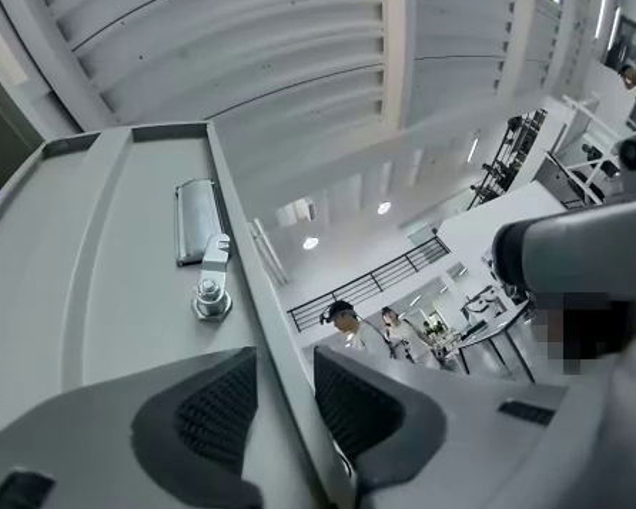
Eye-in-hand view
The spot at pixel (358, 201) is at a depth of 5.76 metres.
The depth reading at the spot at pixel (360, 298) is 6.57 metres.
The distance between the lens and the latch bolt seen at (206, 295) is 0.11 metres.
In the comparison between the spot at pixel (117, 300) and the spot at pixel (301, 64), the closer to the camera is the spot at pixel (117, 300).
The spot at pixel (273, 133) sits 1.32 metres from the camera.
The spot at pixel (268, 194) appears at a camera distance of 1.41 metres.
